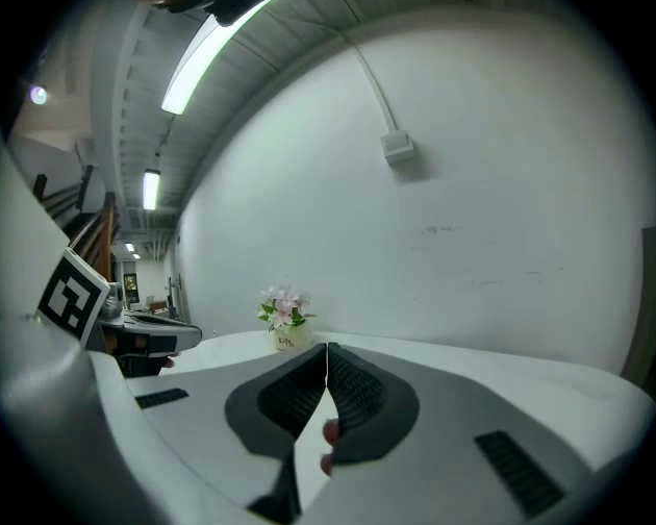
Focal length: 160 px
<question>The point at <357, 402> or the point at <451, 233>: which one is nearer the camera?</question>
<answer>That would be the point at <357, 402>.</answer>
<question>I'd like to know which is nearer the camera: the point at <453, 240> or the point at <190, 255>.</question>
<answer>The point at <453, 240>, I think.</answer>
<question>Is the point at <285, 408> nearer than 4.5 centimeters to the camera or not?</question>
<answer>no</answer>
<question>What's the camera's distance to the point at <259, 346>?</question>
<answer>About 45.7 centimeters.</answer>
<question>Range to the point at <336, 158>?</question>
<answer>About 50.2 centimeters.</answer>
